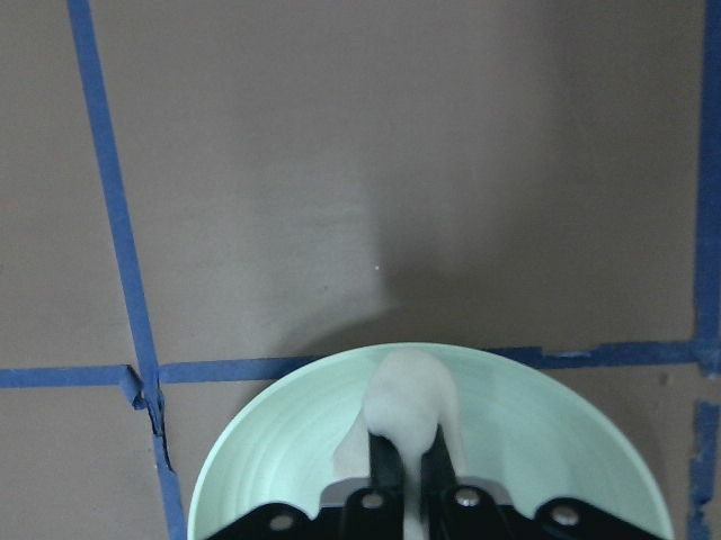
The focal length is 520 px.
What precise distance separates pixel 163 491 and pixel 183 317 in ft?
0.300

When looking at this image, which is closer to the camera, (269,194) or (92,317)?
(269,194)

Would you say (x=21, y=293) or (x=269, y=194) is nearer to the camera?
(x=269, y=194)

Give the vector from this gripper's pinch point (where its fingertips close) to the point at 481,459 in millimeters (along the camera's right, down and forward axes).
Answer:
(38, 23, 64)

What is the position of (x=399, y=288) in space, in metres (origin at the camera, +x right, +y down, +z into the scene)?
(0.015, 0.007, 0.218)

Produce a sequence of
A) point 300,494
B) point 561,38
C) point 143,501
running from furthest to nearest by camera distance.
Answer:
point 143,501 > point 300,494 > point 561,38

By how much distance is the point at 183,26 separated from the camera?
20.8cm

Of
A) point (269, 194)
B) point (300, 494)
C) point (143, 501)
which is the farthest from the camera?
point (143, 501)

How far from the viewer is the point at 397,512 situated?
0.110 m

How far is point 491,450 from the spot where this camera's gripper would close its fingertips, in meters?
0.078

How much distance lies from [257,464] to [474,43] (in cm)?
19.7

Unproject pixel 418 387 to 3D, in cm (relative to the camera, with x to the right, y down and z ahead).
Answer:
(1.8, 3.7, 16.8)

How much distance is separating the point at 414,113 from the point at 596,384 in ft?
0.433

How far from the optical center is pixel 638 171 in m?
0.194

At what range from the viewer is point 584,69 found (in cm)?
19.0

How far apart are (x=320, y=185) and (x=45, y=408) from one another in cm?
17.9

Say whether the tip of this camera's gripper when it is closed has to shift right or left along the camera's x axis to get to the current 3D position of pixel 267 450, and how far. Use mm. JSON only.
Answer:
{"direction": "left", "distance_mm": 55}

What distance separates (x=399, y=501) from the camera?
0.115 metres

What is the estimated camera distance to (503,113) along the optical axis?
0.646ft

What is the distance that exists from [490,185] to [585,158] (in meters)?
0.036

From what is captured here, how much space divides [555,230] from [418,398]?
0.294 feet

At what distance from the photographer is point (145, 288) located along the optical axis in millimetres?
236

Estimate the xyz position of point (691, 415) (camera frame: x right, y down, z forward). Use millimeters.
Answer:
(132, 58, 211)

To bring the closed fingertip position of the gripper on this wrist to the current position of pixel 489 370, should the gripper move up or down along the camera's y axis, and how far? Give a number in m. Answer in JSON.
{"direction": "up", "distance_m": 0.020}

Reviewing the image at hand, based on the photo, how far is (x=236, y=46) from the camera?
8.14 inches

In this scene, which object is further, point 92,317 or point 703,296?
point 92,317

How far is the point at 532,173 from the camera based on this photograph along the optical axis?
0.657 feet
